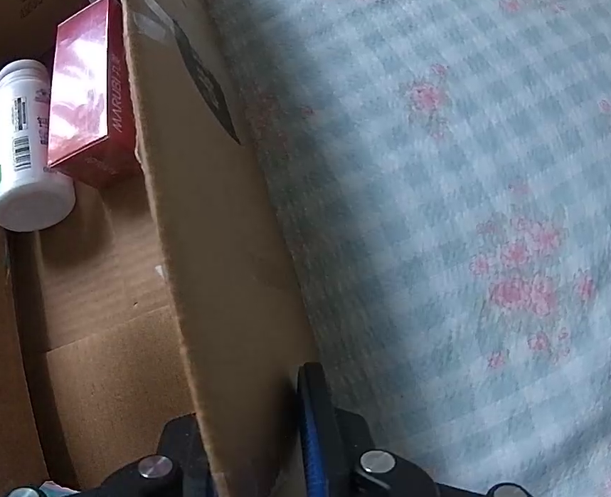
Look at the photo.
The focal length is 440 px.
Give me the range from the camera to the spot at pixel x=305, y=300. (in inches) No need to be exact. 8 in
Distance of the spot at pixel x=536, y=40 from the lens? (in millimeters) 200 mm
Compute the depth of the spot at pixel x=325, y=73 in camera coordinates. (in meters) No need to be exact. 0.23 m
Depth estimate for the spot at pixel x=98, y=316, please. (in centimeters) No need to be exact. 22 cm
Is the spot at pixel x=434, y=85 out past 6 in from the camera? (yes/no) Yes
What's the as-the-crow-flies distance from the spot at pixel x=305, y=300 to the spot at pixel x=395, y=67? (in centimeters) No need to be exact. 13 cm
